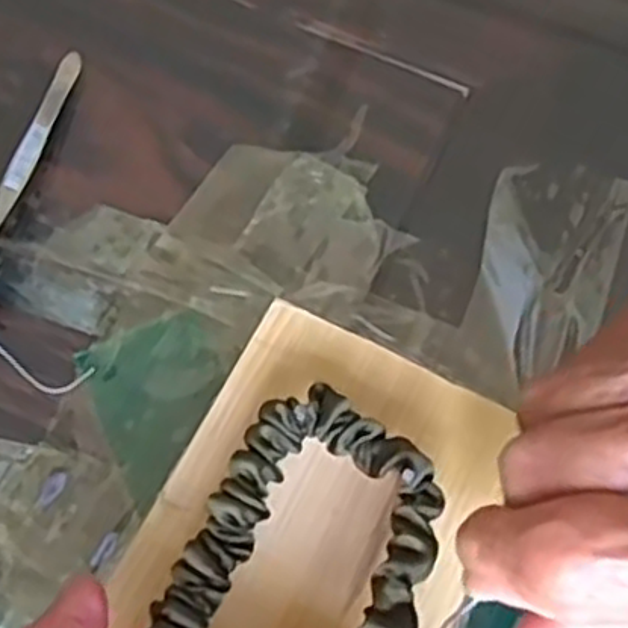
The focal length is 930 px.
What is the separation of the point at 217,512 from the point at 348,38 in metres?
0.183

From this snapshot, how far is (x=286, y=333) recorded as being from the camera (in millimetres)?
260

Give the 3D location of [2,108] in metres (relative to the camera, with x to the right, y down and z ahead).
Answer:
(-0.107, -0.071, 0.310)

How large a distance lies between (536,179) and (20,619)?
0.674ft

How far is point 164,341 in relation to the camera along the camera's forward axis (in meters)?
0.272

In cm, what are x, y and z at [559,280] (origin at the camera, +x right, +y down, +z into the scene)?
(7.6, -1.1, 29.4)

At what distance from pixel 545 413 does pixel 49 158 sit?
0.186 metres

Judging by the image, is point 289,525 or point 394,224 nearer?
point 289,525

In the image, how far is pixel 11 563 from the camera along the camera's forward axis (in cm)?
24.6

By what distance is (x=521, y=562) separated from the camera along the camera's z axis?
182 millimetres

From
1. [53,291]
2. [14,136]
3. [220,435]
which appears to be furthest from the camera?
[14,136]

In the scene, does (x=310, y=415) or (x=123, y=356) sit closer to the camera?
(x=310, y=415)

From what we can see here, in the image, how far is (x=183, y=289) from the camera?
270 mm

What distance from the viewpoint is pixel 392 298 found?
11.38 inches

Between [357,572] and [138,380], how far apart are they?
0.273ft

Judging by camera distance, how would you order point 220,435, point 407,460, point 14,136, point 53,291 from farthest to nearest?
point 14,136 → point 53,291 → point 220,435 → point 407,460

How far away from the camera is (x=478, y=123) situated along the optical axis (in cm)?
32.0

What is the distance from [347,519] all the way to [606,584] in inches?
3.17

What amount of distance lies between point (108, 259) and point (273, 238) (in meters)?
0.052

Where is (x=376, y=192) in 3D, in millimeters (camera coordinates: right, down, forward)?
(20, -39, 300)

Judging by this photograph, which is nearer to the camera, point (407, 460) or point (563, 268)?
point (407, 460)

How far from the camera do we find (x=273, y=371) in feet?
0.842

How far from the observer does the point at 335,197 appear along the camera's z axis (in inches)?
11.70
